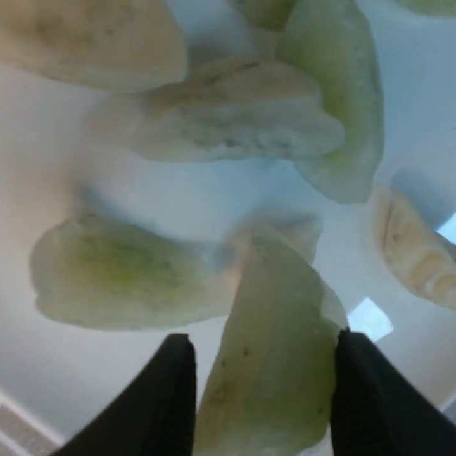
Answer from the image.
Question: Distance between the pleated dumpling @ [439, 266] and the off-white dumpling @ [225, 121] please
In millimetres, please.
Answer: Looks like 79 mm.

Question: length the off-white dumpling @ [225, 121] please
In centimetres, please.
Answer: About 6.3 cm.

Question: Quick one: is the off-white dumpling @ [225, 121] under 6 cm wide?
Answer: Yes

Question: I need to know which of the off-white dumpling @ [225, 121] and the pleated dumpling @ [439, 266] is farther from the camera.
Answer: The pleated dumpling is farther.

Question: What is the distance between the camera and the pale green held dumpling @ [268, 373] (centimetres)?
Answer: 12.2 cm or so.

